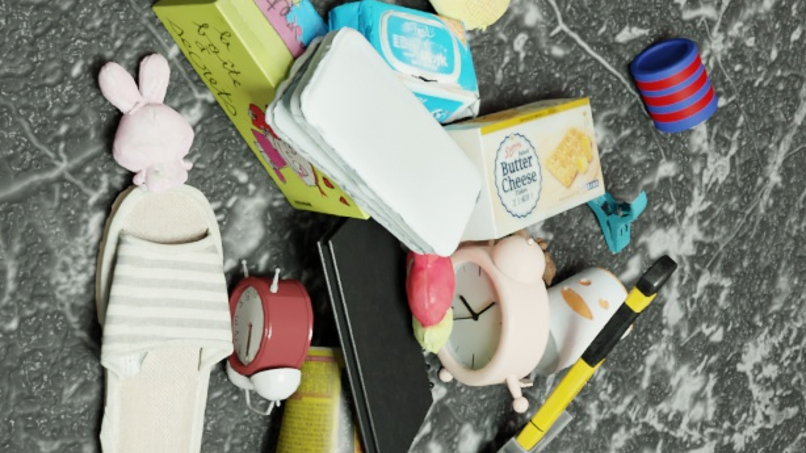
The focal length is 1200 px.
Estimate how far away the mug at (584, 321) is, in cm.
125.0
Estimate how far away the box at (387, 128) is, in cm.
96.4
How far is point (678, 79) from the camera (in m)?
1.29
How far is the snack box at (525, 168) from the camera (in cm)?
115.8
